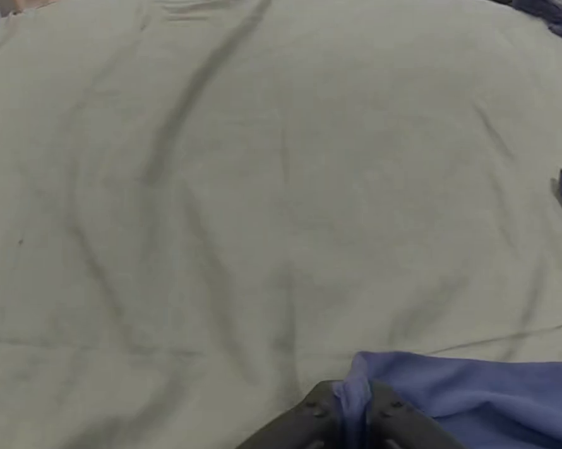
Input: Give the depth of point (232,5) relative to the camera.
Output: 505 millimeters
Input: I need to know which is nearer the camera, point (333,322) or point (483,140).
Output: Point (333,322)
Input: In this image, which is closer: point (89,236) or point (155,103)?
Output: Point (89,236)
